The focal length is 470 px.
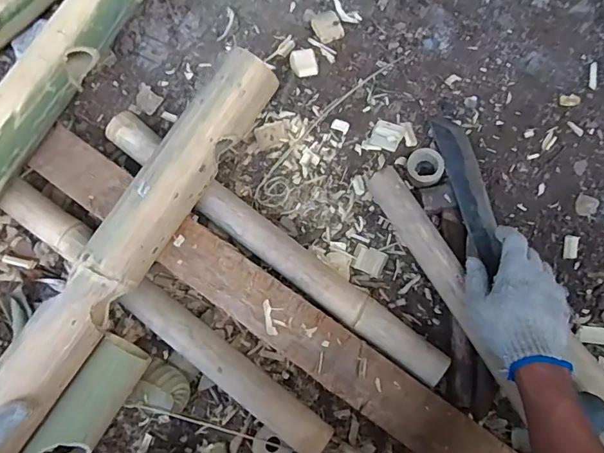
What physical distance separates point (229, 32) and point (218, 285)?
1.198ft

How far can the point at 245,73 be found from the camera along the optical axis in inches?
21.56

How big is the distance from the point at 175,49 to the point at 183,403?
490 millimetres

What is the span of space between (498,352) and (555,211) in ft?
0.83

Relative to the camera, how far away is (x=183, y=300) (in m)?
0.62

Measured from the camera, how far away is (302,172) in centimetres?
64.2

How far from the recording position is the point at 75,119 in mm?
686

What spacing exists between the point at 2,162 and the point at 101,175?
10.5cm

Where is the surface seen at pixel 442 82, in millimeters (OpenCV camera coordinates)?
(200, -204, 650)

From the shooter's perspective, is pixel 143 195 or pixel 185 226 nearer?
pixel 143 195

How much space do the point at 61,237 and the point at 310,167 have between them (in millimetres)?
329

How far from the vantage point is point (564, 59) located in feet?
2.04

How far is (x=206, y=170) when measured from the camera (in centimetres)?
54.9

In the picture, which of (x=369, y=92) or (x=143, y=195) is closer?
(x=143, y=195)

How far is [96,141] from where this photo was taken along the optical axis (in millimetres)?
680

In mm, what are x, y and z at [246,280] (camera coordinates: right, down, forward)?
(-67, 66, 570)

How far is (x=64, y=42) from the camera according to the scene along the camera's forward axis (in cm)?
58.0

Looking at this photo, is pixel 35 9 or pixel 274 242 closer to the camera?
pixel 274 242

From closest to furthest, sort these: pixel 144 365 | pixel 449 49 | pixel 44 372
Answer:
1. pixel 44 372
2. pixel 144 365
3. pixel 449 49

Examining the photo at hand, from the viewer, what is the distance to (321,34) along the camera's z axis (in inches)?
26.19

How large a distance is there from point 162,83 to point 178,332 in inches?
14.20

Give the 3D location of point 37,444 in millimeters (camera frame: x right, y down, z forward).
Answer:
(-290, 240, 531)

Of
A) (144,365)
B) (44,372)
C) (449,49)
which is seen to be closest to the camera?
(44,372)
